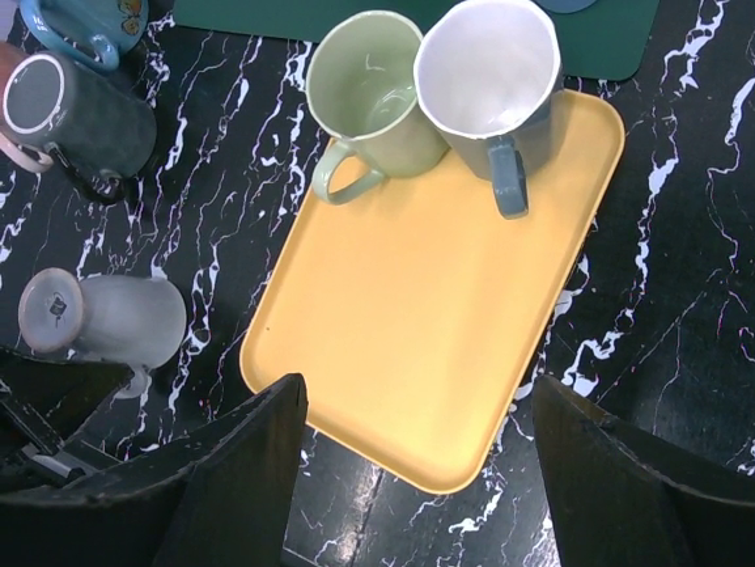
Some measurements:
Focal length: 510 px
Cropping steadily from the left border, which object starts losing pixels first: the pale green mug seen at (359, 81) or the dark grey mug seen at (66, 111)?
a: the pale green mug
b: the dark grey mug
b
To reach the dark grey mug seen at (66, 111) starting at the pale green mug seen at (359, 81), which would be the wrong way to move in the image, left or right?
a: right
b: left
a
